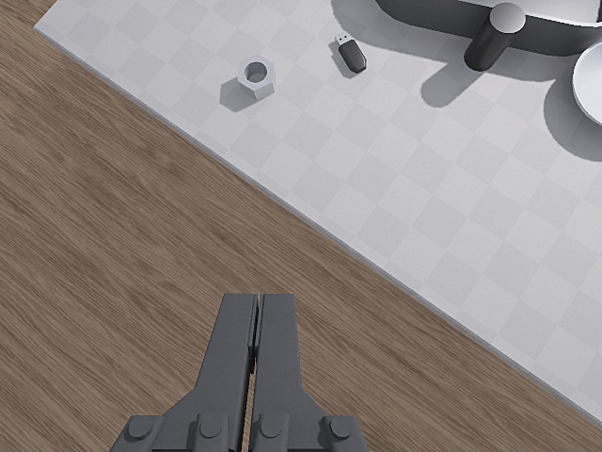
[INFO] real distance the cylinder near [494, 36] to the nut near [256, 68]: 20.4cm.
[INFO] real distance the surface at [7, 261] to the plug near [351, 53]: 131.8cm.
[INFO] real distance the surface at [29, 210] to the surface at [132, 42]: 110.6cm.
